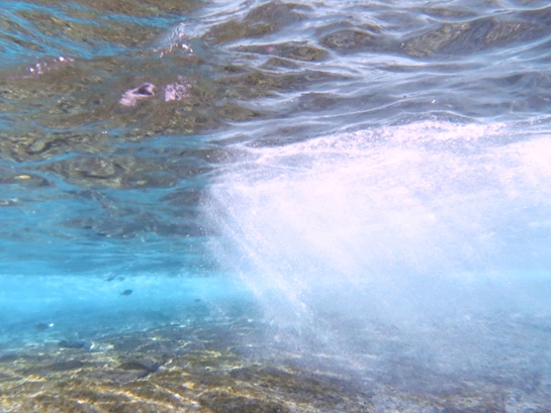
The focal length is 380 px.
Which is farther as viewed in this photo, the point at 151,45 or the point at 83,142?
the point at 83,142

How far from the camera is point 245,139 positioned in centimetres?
1386

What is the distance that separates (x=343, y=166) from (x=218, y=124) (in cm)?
761

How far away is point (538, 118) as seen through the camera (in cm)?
1417

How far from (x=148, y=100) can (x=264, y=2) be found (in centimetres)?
472

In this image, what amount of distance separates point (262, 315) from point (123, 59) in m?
16.0

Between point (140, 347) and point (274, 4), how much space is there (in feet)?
32.1

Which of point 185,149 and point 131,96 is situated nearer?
point 131,96

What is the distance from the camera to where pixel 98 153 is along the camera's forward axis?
539 inches

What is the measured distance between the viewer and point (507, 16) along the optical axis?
8443 mm

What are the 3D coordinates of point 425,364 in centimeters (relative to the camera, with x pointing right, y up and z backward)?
(348, -368, -909)

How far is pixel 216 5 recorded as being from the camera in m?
7.57

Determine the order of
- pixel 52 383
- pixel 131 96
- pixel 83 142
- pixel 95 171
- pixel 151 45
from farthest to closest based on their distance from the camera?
pixel 95 171, pixel 83 142, pixel 131 96, pixel 151 45, pixel 52 383

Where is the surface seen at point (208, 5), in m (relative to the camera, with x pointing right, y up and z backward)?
(-1.34, 4.01, -7.56)

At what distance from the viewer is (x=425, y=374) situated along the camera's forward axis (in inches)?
320

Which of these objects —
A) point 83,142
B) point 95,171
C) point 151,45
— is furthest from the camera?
point 95,171

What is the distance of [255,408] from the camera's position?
554 centimetres

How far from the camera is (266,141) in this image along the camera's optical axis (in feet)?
47.0

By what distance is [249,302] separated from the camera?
40.4m

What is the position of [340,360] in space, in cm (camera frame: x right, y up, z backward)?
(153, -369, -925)

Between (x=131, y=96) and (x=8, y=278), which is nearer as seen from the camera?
(x=131, y=96)

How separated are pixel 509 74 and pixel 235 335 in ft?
38.0

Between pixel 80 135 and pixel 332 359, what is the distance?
10.2 m
